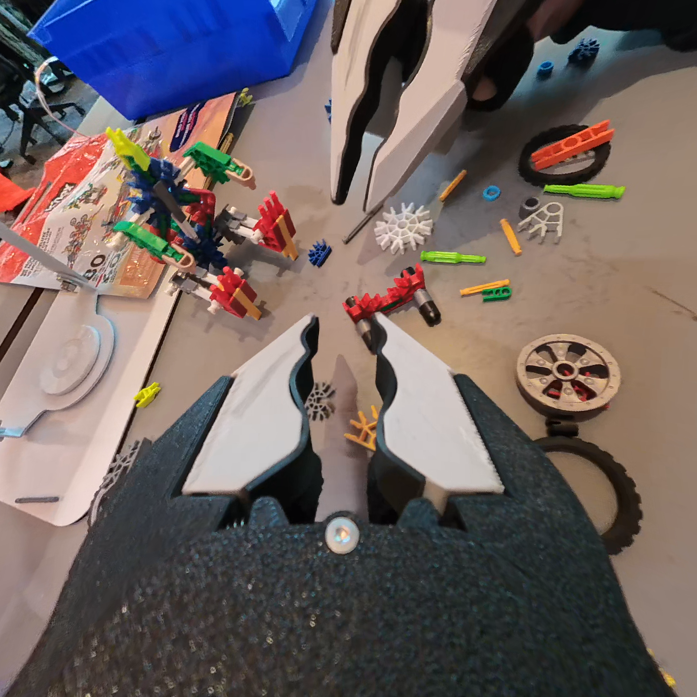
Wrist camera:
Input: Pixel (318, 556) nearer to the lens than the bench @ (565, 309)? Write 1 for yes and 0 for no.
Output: 1
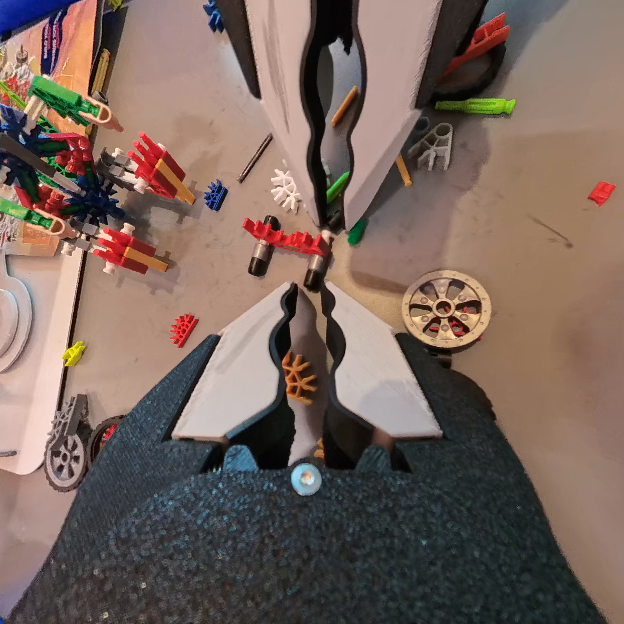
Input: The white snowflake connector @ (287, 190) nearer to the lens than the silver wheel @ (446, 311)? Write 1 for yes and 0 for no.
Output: 0
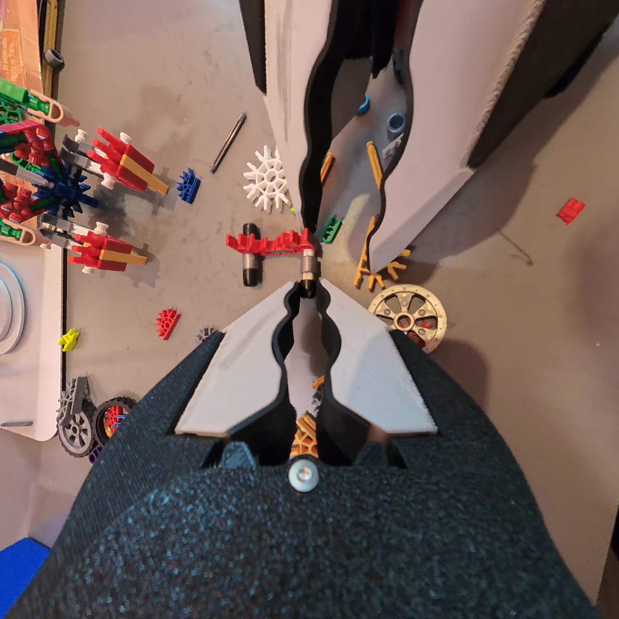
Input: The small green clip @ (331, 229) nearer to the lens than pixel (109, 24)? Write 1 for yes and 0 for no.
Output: 1
